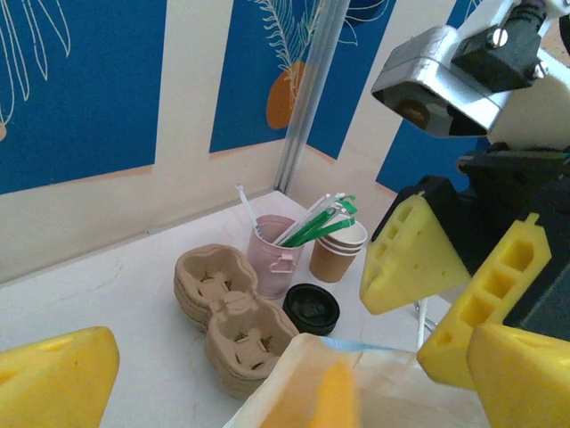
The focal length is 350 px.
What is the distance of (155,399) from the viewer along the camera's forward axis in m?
0.416

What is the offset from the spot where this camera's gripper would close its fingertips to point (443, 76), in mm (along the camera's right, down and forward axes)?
(55, -84, 31)

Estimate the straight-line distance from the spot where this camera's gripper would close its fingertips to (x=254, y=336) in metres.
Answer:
0.409

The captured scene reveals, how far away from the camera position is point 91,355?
83 mm

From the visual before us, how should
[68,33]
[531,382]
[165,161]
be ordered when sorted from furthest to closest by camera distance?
[165,161]
[68,33]
[531,382]

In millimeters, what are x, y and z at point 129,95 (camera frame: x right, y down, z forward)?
(-233, -176, 521)

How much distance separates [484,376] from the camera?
8.7cm

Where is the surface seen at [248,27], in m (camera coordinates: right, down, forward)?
(-0.067, -0.334, 0.624)

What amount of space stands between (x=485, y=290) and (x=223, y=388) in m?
0.414

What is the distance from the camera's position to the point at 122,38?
46.9 cm

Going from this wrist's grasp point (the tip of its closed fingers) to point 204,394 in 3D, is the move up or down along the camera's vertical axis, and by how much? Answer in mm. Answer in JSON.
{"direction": "down", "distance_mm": 192}

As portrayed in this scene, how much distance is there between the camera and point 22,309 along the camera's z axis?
1.530ft

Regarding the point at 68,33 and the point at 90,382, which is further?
the point at 68,33

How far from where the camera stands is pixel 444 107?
13.3 cm

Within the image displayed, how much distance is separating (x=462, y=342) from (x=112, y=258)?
0.586 m

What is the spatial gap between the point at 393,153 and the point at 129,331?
620mm

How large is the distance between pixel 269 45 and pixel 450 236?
0.620 m

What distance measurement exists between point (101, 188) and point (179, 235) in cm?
16.9

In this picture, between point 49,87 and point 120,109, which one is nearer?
point 49,87

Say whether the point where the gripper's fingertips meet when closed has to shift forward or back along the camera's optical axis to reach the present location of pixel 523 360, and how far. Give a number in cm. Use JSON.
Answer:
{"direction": "back", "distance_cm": 2.1}

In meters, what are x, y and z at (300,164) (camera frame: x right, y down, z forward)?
(0.040, -0.131, 0.939)

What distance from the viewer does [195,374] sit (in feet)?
1.495

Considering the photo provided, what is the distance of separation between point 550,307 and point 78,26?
0.528 m

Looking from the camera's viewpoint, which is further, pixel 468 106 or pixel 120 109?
pixel 120 109

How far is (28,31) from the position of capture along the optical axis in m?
0.390

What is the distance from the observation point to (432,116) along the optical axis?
0.471 feet

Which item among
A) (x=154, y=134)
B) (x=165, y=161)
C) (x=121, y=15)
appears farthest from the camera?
(x=165, y=161)
